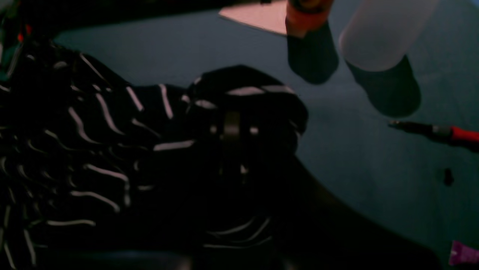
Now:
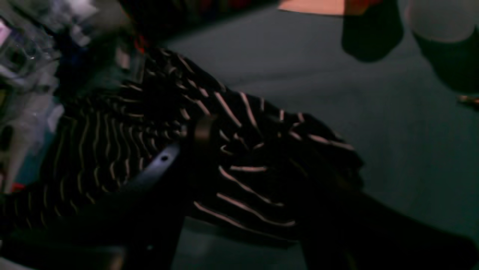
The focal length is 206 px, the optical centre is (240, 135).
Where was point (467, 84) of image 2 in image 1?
[391, 110]
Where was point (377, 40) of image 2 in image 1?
[318, 64]
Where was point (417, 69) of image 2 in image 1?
[354, 94]
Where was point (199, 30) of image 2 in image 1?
[114, 25]
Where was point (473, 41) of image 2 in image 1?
[390, 73]
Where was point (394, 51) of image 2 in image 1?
[334, 76]
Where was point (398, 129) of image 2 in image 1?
[348, 152]
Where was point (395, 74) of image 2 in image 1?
[338, 98]
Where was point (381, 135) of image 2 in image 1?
[335, 157]
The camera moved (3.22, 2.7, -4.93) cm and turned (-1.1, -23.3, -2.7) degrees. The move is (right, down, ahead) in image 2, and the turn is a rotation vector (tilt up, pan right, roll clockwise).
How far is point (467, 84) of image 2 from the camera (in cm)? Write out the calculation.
In image 1: (391, 110)
Lens distortion: too large to triangulate
Depth ≈ 19.5 cm
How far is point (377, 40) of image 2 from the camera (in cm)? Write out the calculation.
In image 1: (318, 64)
Lens distortion: small
Corrected for the turn = (318, 64) rotated by (1.1, 23.3, 2.7) degrees = (446, 44)
Shift in x = 446 - 377 = 69 px
Pixels from centre = 446 - 240 = 206 px
Depth = (focal length * move right - pixels from centre * move ahead) / shift = (206 * 3.22 - 206 * (-4.93)) / 69 = (663.32 - (-1015.58)) / 69 = 1678.9 / 69 = 24.3 cm
